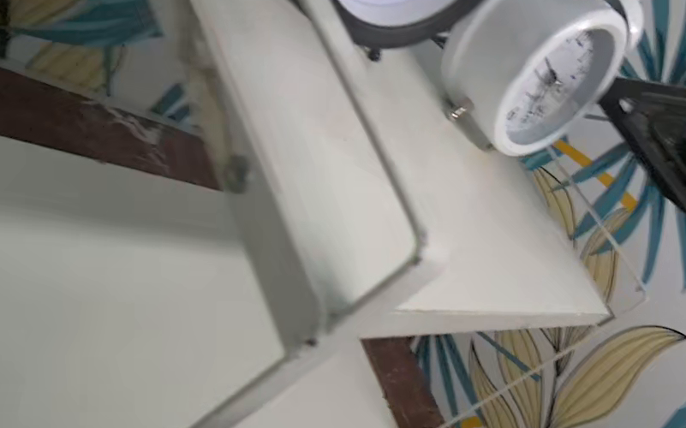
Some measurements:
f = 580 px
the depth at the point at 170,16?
About 14.3 cm from the camera.
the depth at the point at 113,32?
About 65.0 cm from the camera.
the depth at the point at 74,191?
About 32.4 cm from the camera.
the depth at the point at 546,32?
About 24.7 cm from the camera.
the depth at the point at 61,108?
About 61.0 cm from the camera.
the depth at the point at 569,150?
About 79.9 cm from the camera.
